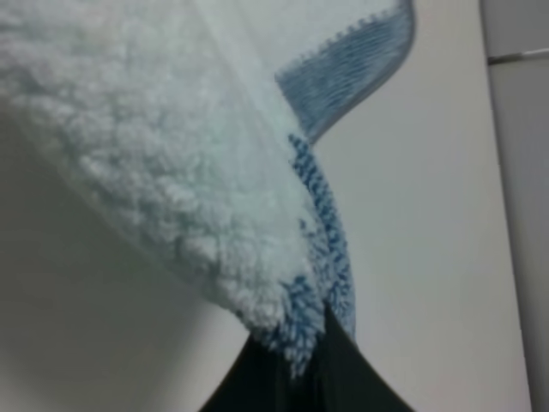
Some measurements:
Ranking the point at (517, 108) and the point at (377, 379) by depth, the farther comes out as the point at (517, 108).
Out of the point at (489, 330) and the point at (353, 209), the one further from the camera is the point at (489, 330).
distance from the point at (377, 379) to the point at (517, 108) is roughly 36.5 cm
